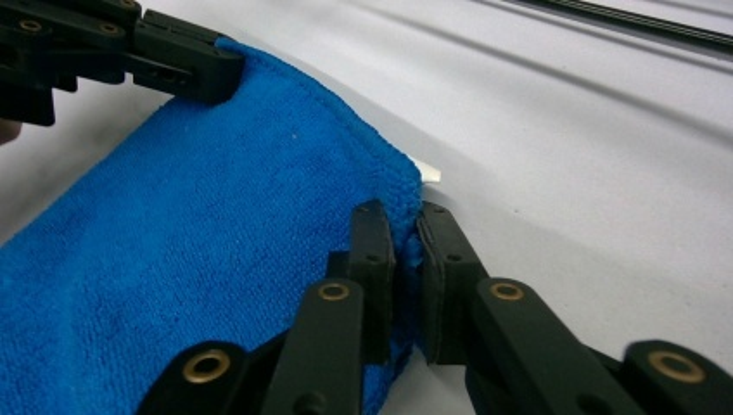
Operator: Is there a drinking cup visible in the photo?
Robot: No, none is visible.
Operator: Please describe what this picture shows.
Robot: Two black grippers hold a blue textured cloth above a white surface, with a small white piece protruding from behind the cloth's edge.
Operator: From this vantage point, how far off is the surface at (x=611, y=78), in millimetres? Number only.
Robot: 115
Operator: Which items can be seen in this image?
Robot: Blue cloth, black grippers, small white piece, white surface, dark strip
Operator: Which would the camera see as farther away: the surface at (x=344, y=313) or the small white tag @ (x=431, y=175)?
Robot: small white tag @ (x=431, y=175)
